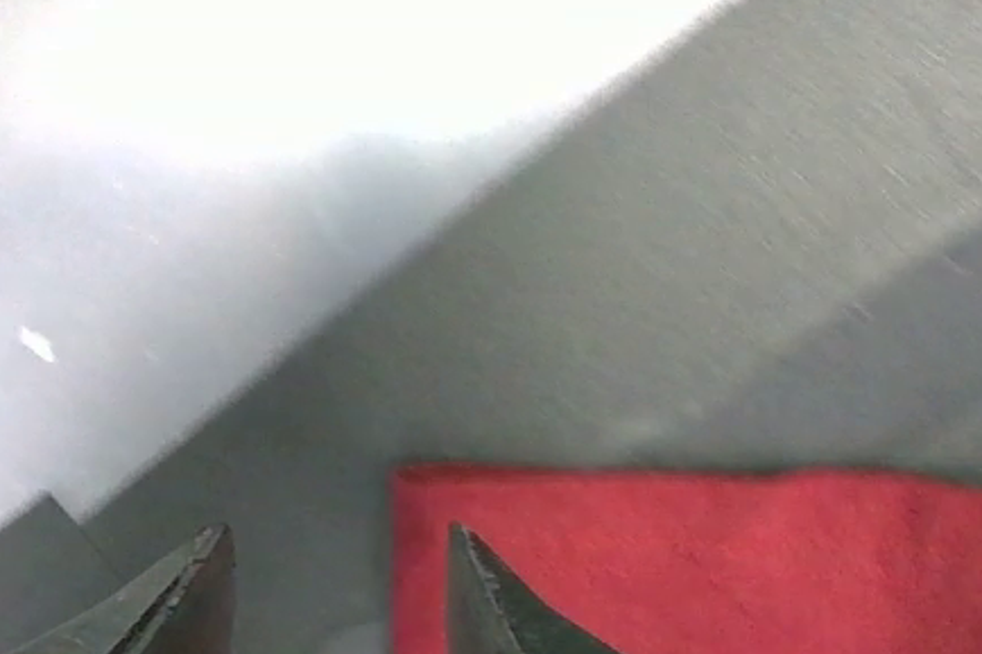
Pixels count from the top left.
the cloth at pixel x=763, y=591 lateral displacement (inches): 3 to the right
